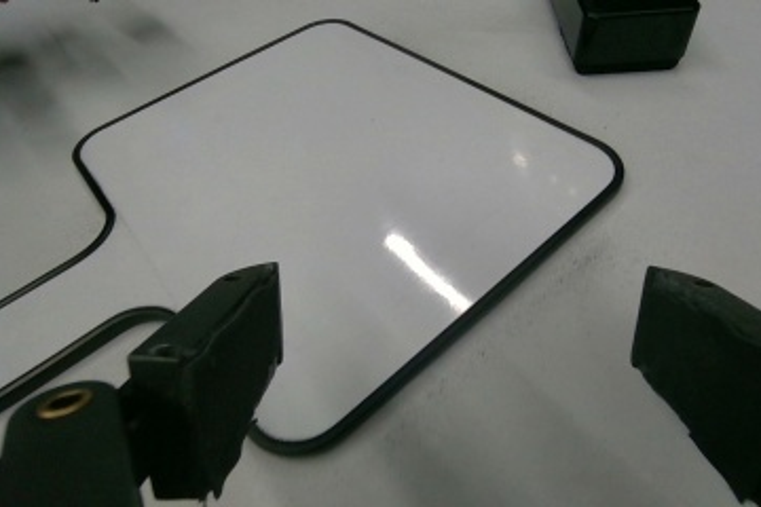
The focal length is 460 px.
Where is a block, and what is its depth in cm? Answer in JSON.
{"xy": [626, 32], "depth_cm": 20.0}
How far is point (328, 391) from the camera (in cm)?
13.1
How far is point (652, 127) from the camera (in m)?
0.19
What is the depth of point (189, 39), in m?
0.29
